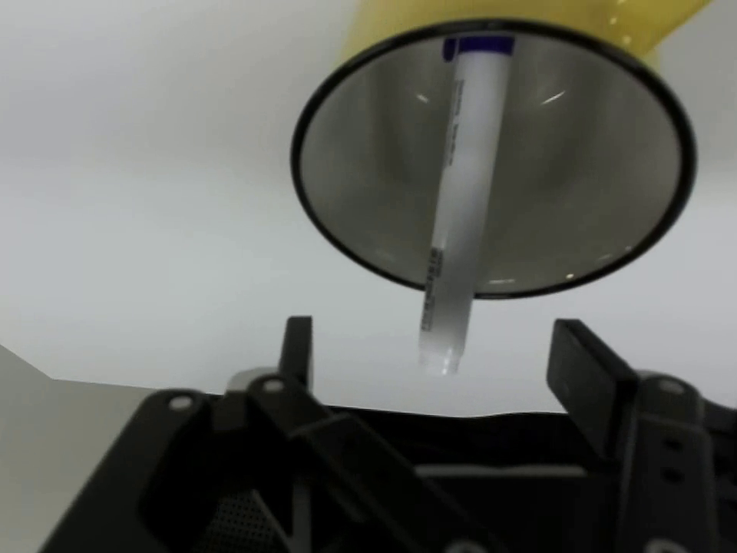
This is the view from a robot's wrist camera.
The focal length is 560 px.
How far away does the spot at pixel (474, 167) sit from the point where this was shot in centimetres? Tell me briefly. Close to 18.5 centimetres.
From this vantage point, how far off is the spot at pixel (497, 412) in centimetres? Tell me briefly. Maybe 47.9 centimetres.
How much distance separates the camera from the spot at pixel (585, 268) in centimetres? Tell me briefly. Looks like 21.0 centimetres.
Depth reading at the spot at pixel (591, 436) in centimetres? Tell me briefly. About 14.2 centimetres from the camera.
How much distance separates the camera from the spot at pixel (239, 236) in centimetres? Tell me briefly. It's about 33.1 centimetres away.
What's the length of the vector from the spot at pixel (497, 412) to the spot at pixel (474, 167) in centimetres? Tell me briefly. Close to 33.7 centimetres.
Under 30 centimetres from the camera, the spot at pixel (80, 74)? yes
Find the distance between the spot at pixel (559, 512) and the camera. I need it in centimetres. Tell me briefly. Depth: 8.9 centimetres.
